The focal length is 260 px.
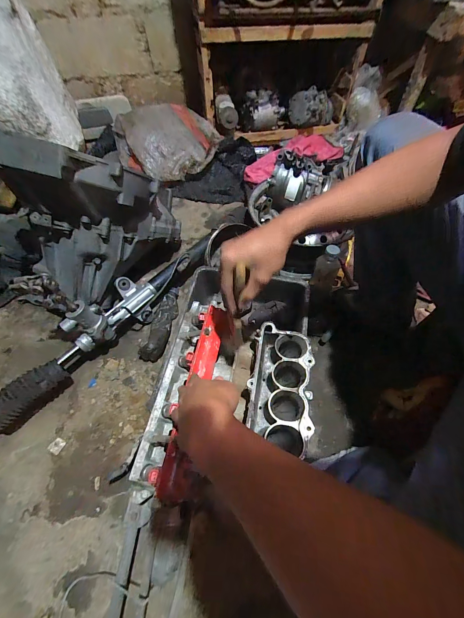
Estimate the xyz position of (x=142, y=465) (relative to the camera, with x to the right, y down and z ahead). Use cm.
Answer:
(-13.9, 24.5, 41.4)

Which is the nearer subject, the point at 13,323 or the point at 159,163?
the point at 13,323

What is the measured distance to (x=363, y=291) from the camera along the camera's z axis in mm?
712

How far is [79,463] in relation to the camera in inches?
22.97

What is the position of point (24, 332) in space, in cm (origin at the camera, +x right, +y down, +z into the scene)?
(-57.1, 6.4, 74.4)

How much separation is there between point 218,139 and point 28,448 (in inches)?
43.67

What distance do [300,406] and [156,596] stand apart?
41.5 centimetres

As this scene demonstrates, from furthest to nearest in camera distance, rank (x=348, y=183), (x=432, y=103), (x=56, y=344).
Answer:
1. (x=432, y=103)
2. (x=56, y=344)
3. (x=348, y=183)

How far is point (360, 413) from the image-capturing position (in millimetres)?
607

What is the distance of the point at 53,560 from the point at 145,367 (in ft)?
1.26

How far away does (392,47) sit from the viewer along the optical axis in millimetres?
883

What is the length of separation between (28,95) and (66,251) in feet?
1.78

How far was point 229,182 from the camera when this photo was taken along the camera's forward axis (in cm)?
104.1

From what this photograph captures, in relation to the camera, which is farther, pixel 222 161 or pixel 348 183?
pixel 222 161

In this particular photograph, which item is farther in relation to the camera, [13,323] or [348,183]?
[13,323]

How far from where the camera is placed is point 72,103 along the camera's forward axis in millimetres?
950

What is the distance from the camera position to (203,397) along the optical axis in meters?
0.27

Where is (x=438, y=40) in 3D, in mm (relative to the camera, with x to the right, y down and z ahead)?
(554, -718, 675)

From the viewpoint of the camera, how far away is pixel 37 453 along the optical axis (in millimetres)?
596

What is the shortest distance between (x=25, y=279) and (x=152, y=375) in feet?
1.12

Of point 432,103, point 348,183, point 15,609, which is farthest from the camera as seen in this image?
point 432,103

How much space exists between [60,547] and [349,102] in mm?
1577

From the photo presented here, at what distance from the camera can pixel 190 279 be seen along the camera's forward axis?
0.83m
